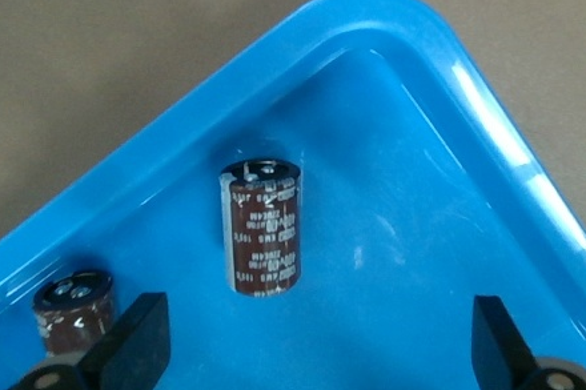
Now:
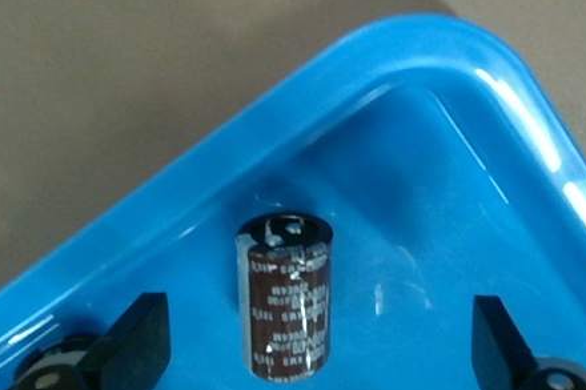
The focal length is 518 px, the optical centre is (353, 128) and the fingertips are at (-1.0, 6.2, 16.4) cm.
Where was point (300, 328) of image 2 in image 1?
[274, 248]
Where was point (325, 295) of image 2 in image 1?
[295, 222]
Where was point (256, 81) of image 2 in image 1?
[233, 46]
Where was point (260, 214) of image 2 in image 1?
[239, 160]
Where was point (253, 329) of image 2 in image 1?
[235, 251]
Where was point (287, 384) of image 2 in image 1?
[264, 298]
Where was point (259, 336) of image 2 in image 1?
[240, 256]
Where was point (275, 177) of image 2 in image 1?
[250, 129]
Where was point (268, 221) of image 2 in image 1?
[246, 163]
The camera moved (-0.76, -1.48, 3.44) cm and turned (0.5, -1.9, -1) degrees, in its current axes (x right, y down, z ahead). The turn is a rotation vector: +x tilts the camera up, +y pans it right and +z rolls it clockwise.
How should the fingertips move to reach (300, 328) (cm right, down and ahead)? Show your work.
Same point in image 1: (274, 248)
Lens distortion: small
Corrected for the turn = (274, 248) rotated by (-0.5, 1.9, 1) degrees = (289, 251)
Disparity in y = 251 - 328 = -77 px
Pixels from centre = 251 - 128 = 123 px
Depth = (focal length × move down - pixels from centre × move ahead) / disparity = (518 × (-1.48) - 123 × 3.44) / (-77) = (-766.64 - 423.12) / (-77) = -1189.76 / (-77) = 15.5 cm
Right of the camera = (x - centre x) × depth / focal length = (300 - 353) × 15.5 / 518 = -1.6 cm
Down from the camera = (y - centre y) × depth / focal length = (328 - 128) × 15.5 / 518 = 6.0 cm
Offset = (right, down, depth) - fingertips = (-1.6, 6.0, 15.5) - (-1.0, 6.2, 16.4) = (-0.6, -0.2, -0.9) cm
Would the fingertips close on that exact spot? yes
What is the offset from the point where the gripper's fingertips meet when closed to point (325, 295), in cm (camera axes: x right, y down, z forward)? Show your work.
Same point in image 1: (295, 222)
Lens distortion: small
Corrected for the turn = (295, 222) rotated by (-0.5, 1.9, 1) degrees = (311, 225)
Disparity in y = 225 - 295 = -70 px
Pixels from centre = 225 - 128 = 97 px
Depth = (focal length × move down - pixels from centre × move ahead) / disparity = (518 × (-1.48) - 97 × 3.44) / (-70) = (-766.64 - 333.68) / (-70) = -1100.32 / (-70) = 15.7 cm
Right of the camera = (x - centre x) × depth / focal length = (325 - 353) × 15.7 / 518 = -0.8 cm
Down from the camera = (y - centre y) × depth / focal length = (295 - 128) × 15.7 / 518 = 5.1 cm
Offset = (right, down, depth) - fingertips = (-0.8, 5.1, 15.7) - (-1.0, 6.2, 16.4) = (0.2, -1.1, -0.7) cm
Would the fingertips close on that exact spot? maybe
